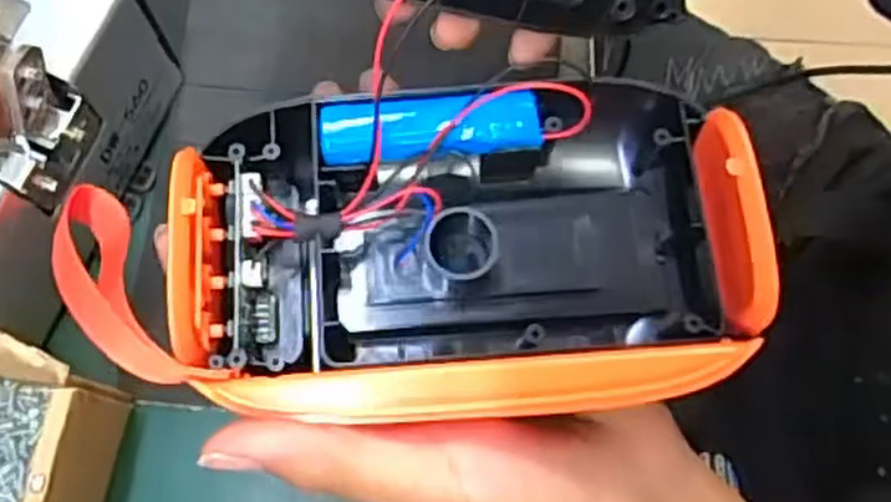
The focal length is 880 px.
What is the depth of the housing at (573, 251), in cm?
25.8
